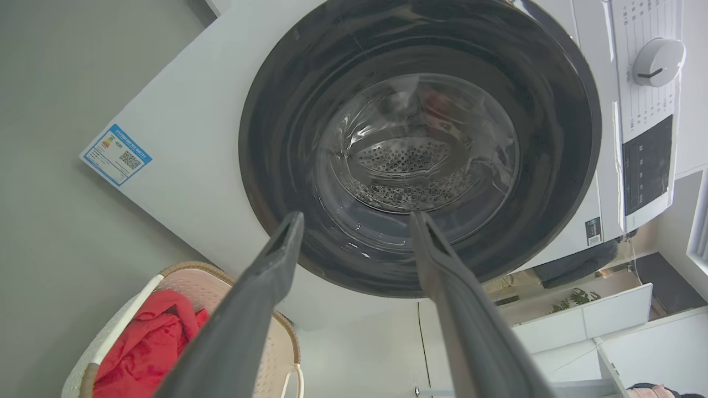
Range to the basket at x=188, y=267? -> 0.395m
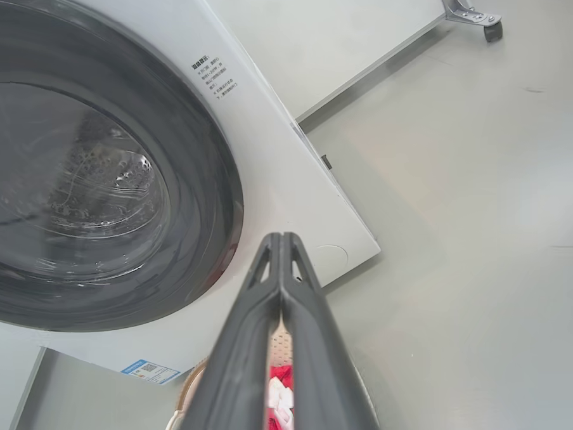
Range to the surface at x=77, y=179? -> 0.458m
